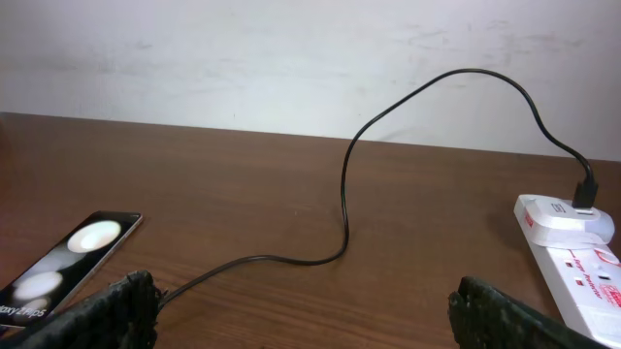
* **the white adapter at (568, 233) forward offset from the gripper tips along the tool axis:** 18 cm
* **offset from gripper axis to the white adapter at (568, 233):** right 25 cm / down 11 cm
